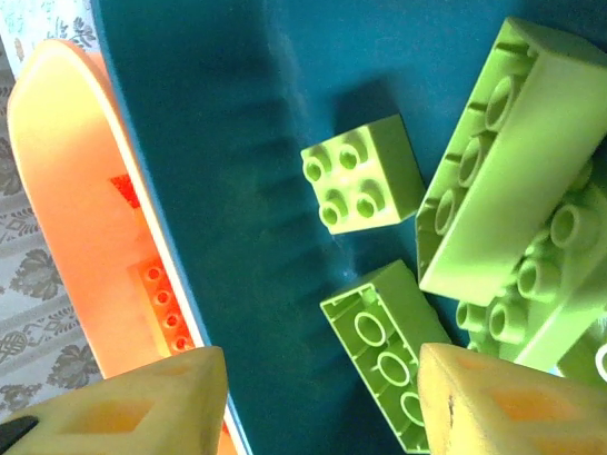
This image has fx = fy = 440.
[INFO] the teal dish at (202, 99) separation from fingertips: 3.9in
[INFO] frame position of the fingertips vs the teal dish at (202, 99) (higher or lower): lower
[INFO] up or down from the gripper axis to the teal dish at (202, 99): up
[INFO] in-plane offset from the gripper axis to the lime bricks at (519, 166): 1.6in right and 1.6in up
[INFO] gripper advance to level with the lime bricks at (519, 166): 0.5in
